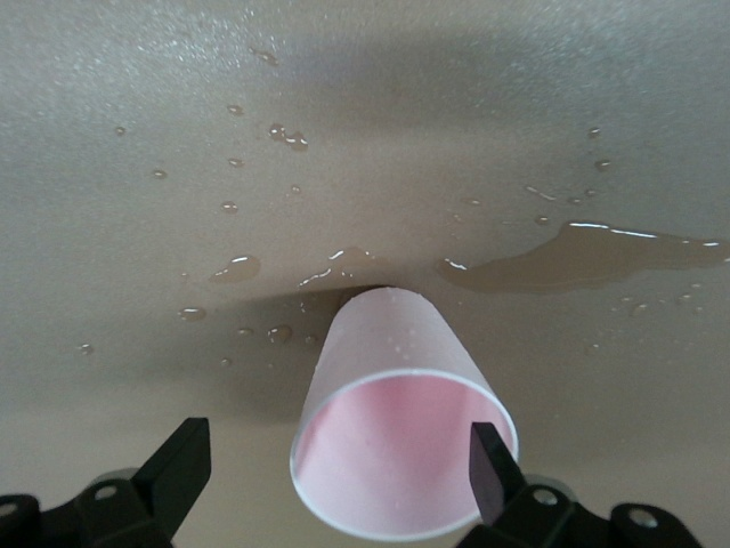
1. What left-right shift would put the TCP in line with the spill at (589, 254)? A rough figure will do.
12 cm to the right or so.
2. How deep is the spill at (589, 254) relative to the fingertips, in the gripper's pointing direction? A rough figure will do.
Estimated 6 cm.
3. Does the cup at (379, 462) appear on the left or right relative to the tool tip?
The answer is right.
4. To aim the TCP right at the spill at (589, 254), is that up or down in the image?
I'd say up.
